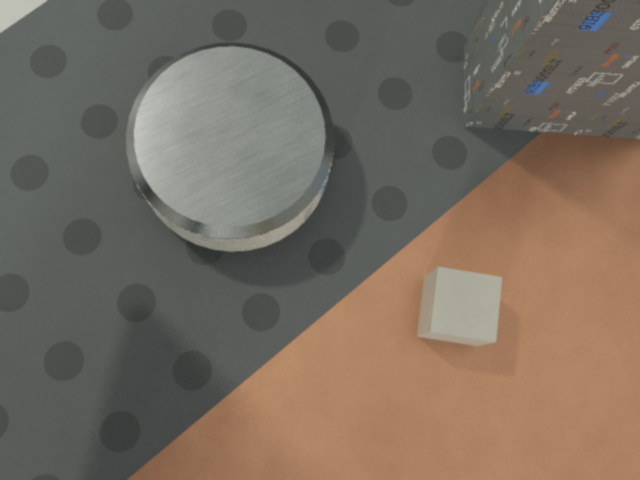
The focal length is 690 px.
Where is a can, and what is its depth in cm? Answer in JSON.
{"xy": [231, 145], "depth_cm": 27.7}
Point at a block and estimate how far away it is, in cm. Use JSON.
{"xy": [460, 307], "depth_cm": 27.8}
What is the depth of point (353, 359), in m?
0.297
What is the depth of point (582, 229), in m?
0.316
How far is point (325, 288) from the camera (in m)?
0.303
